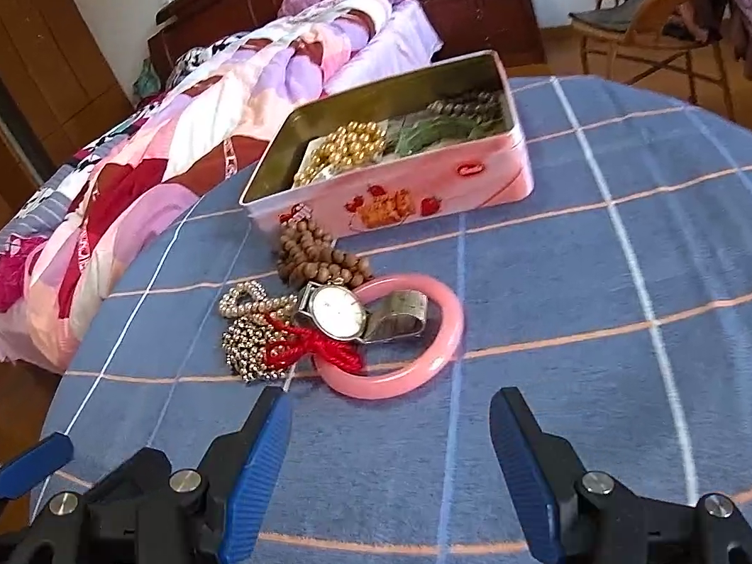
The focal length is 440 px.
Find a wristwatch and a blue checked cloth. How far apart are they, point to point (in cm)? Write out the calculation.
Wristwatch: pixel (330, 308), depth ~ 21.9 cm
Blue checked cloth: pixel (685, 311), depth ~ 16.3 cm
Offset in the image plane ~ 16.2 cm
Depth offset = 21.9 - 16.3 = 5.6 cm
Total distance = sqrt(offset in the image plane**2 + depth offset**2) = sqrt(16.2**2 + 5.6**2) = 17.1 cm
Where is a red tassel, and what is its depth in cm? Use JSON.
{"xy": [303, 340], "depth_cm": 21.1}
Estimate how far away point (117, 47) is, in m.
2.628
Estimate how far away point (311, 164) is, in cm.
37.3
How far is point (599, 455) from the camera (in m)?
0.138
